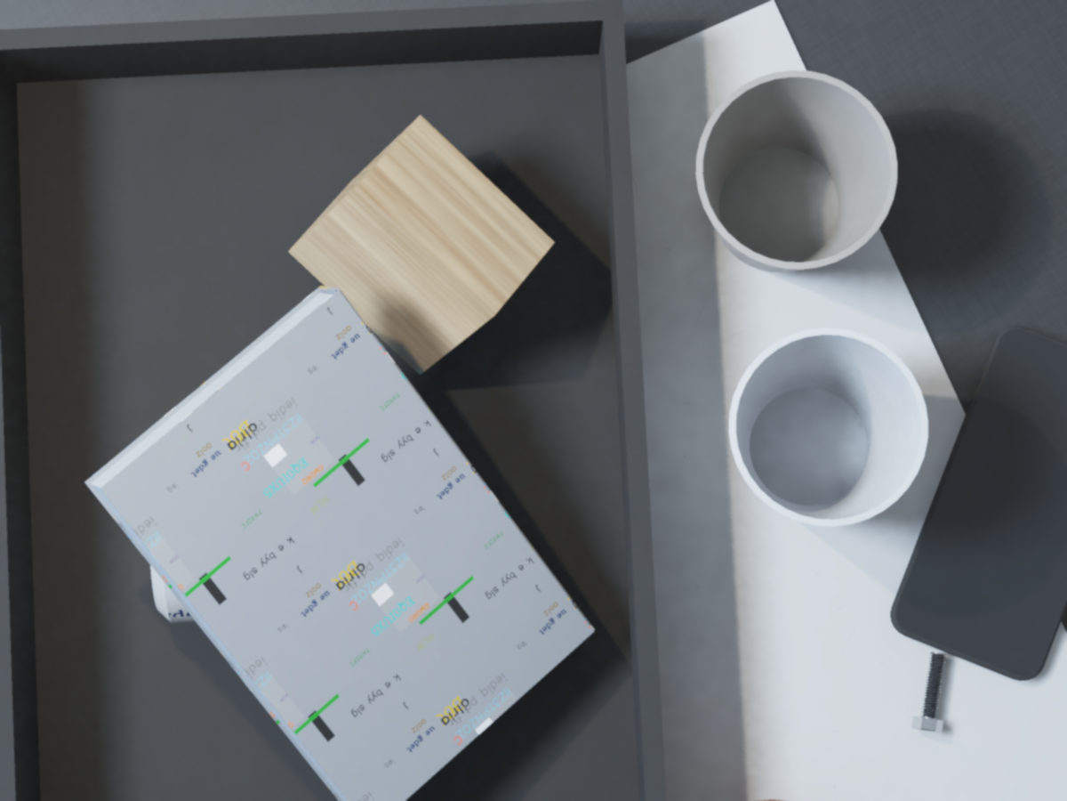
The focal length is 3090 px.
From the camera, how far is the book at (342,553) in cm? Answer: 137
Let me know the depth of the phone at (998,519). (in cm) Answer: 146
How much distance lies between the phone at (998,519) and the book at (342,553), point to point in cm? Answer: 32
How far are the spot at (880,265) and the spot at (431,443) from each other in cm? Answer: 25
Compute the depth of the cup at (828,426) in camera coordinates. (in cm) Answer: 147
